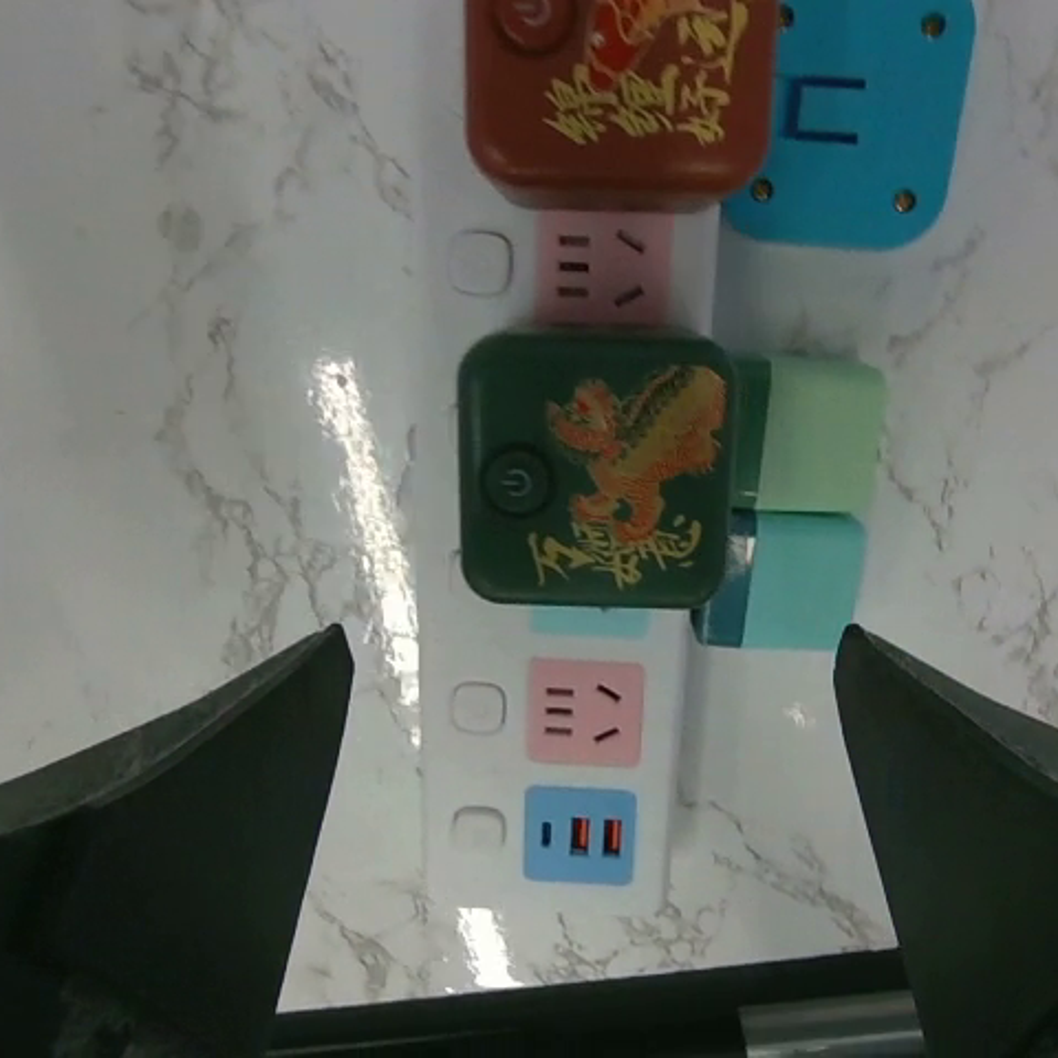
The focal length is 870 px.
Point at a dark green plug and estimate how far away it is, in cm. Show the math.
Pixel: (598, 468)
Opposite edges: (597, 331), (597, 605)
Apparent span = 605 - 331 = 274 px
Physical span ≈ 5.6 cm
Distance from the camera = focal length × physical span / apparent span = 870 × 5.6 / 274 = 17.8 cm
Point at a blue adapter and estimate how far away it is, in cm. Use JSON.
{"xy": [851, 122], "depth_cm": 21.2}
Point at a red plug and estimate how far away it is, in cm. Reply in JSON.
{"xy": [609, 91], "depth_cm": 15.3}
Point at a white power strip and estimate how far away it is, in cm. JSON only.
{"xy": [587, 730], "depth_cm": 25.5}
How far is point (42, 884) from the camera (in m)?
0.068
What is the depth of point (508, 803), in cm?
26.4
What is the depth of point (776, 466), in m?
0.235
